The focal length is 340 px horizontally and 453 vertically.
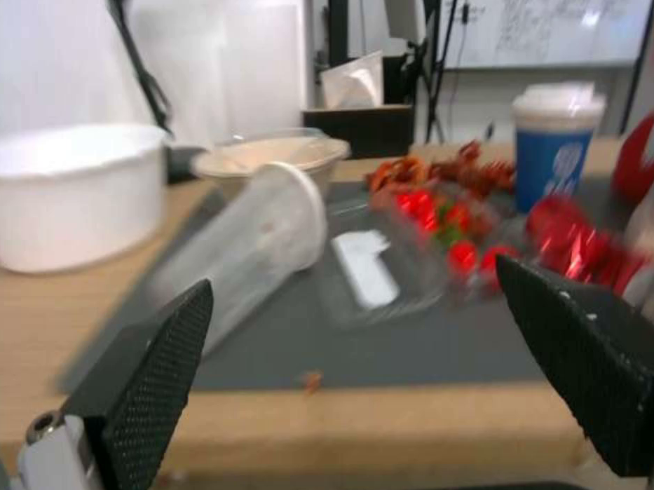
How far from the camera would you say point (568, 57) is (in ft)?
8.139

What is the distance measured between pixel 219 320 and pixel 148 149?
0.226 m

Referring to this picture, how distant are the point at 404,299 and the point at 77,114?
0.835 metres

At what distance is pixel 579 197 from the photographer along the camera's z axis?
507 millimetres

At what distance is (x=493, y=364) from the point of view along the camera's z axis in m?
0.248

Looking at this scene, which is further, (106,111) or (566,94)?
(106,111)

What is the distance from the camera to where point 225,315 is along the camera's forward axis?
0.262 m

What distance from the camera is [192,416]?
0.718 feet

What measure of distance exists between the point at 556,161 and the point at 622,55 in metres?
3.047

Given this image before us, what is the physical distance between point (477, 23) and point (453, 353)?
101.70 inches

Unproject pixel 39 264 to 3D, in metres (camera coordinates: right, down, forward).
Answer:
(-0.312, 0.016, 0.363)

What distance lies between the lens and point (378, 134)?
708 millimetres

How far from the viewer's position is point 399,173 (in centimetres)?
52.9

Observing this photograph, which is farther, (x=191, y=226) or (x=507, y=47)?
(x=507, y=47)

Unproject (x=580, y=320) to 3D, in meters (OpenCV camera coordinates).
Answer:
(0.060, 0.013, 0.081)

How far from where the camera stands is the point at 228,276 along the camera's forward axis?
0.262m

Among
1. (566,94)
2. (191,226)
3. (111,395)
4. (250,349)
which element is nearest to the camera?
(111,395)
